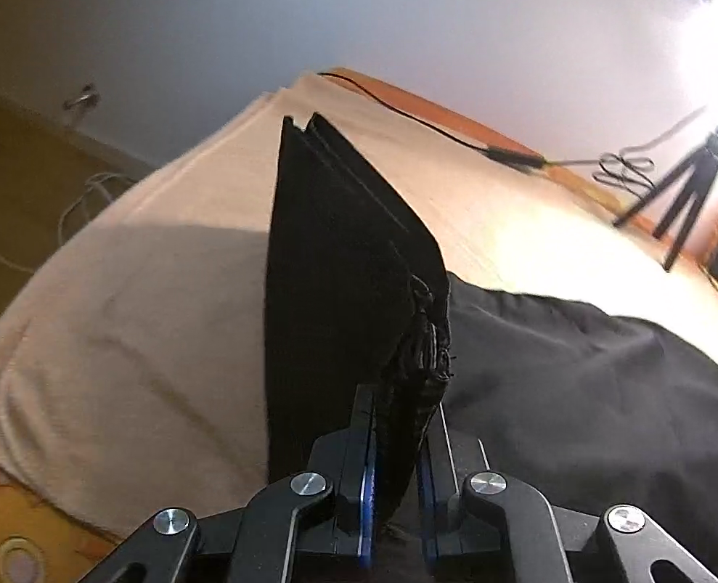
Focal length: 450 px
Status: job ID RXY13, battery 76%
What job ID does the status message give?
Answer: The job ID is RXY13.
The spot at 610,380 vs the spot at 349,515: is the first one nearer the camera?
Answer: no
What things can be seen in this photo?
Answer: In view are a folded black cloth item, more black fabric, a beige cloth covering a surface, a thin dark cable, a black tripod with a bright light, and the gripper's jaws.
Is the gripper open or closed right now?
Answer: The gripper is closed on a piece of folded black fabric.
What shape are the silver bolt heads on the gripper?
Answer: The silver bolt heads are round.
